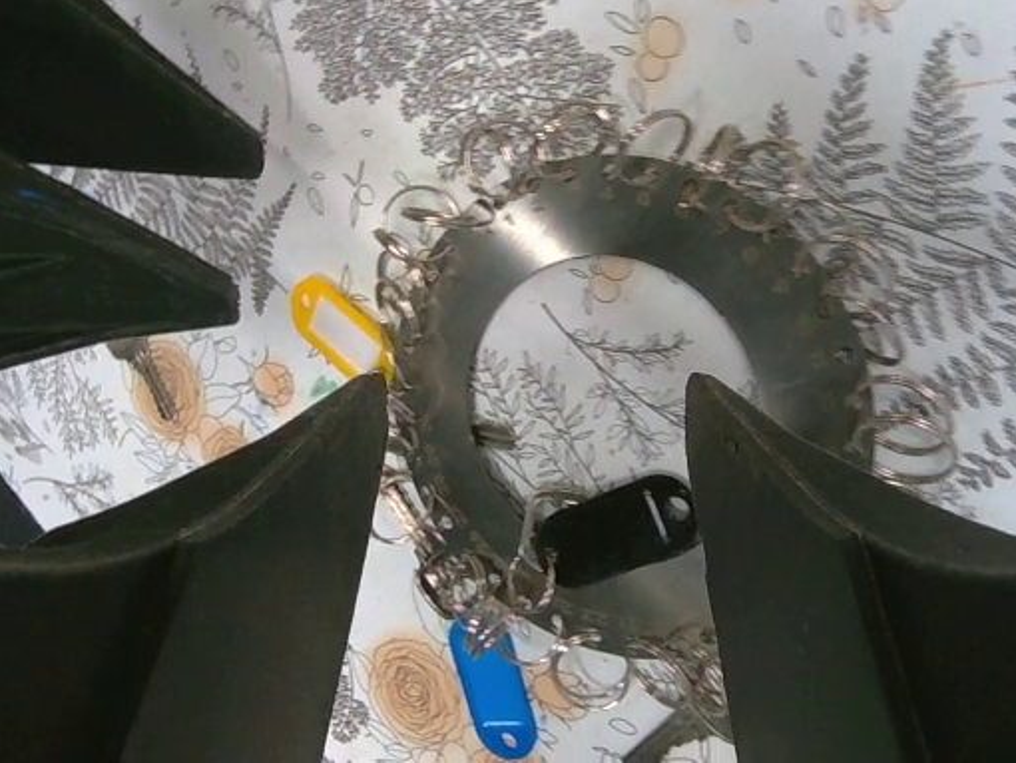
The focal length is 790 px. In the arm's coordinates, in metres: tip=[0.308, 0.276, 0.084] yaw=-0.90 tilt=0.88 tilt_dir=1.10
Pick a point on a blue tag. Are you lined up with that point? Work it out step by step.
Blue tag: pixel (493, 684)
Spot straight below the gripper: (652, 343)
Error right in the image ≈ -0.051 m
Error up in the image ≈ -0.113 m
Image right, in the arm's axes = (cos(yaw), sin(yaw)) = (cos(-0.90), sin(-0.90)) = (0.622, -0.783)
Image up, in the arm's axes = (-sin(yaw), cos(yaw)) = (0.783, 0.622)
Move = error right * image right + error up * image up = -0.051 * (0.622, -0.783) + (-0.113) * (0.783, 0.622) = (-0.120, -0.030) m
New position = tip + move = (0.308, 0.276) + (-0.120, -0.030) = (0.188, 0.246) m
Distance to move = sqrt((-0.120)^2 + (-0.030)^2) = 0.124 m
Lined up (within 0.02 m)? 0.124 >= 0.02, so no
